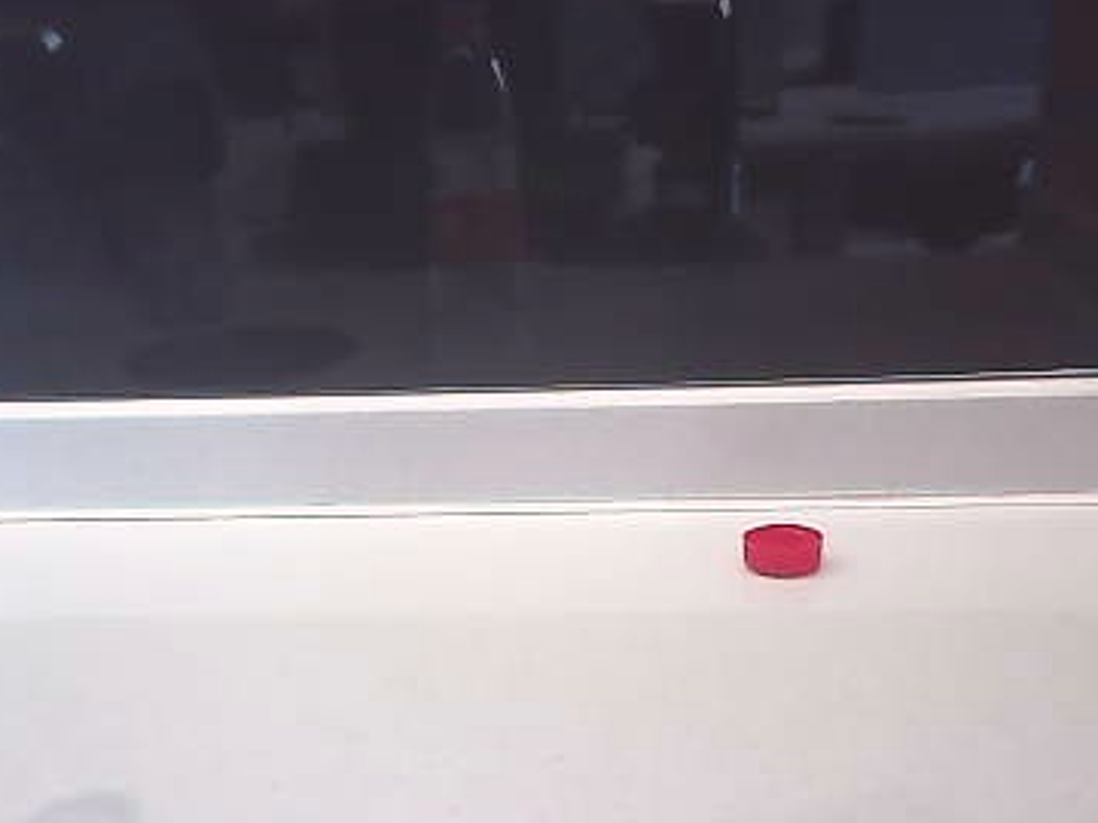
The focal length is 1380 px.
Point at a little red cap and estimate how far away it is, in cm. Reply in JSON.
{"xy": [782, 553], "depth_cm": 58.5}
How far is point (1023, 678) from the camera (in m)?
0.48
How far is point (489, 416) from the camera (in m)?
0.66
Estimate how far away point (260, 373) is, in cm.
67.7
